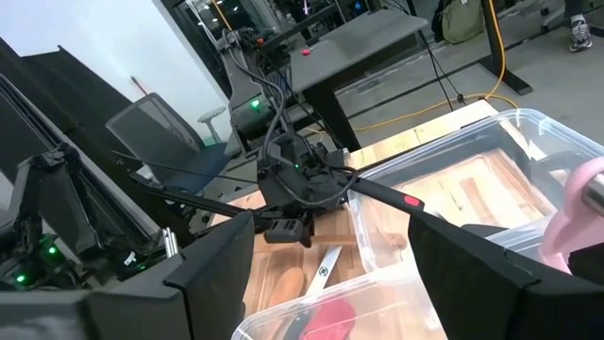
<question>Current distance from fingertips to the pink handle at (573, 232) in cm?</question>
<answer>16</answer>
